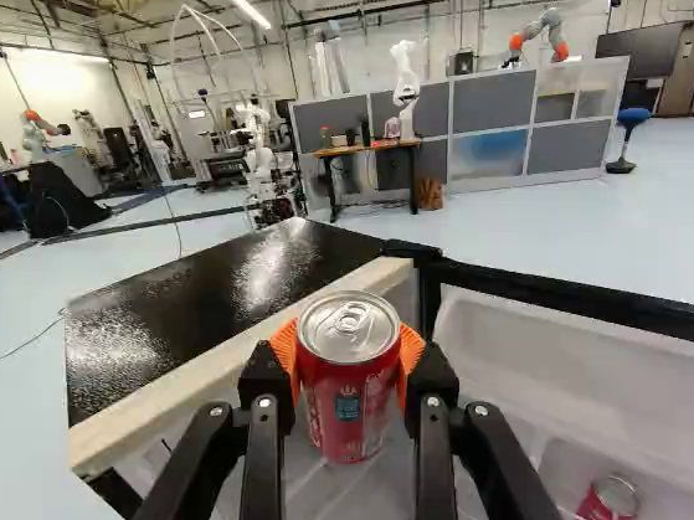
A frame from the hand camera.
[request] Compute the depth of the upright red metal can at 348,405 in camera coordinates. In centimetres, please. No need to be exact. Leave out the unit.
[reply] 17
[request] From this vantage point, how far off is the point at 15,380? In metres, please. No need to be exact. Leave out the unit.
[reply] 1.54
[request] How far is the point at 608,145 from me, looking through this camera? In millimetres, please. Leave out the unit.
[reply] 3314
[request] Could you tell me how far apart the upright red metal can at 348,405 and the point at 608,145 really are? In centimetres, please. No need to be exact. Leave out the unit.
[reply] 452
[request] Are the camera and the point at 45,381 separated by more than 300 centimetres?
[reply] Nope.
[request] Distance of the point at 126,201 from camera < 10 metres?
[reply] Yep.
